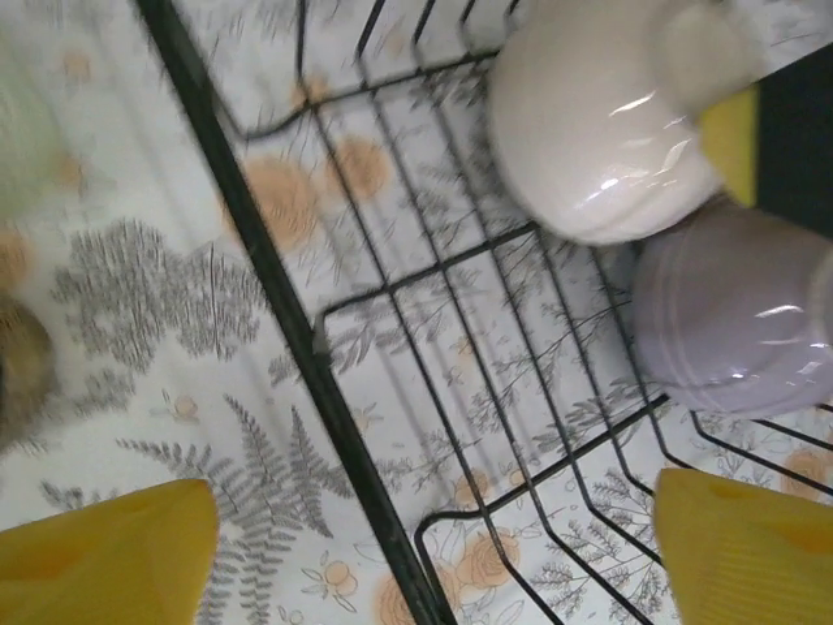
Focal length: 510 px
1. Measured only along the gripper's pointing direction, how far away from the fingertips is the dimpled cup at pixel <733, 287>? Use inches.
about 5.0 in
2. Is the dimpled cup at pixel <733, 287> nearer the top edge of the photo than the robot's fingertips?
yes
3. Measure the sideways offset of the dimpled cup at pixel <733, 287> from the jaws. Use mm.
right: 129 mm
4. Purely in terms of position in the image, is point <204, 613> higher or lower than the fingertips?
lower
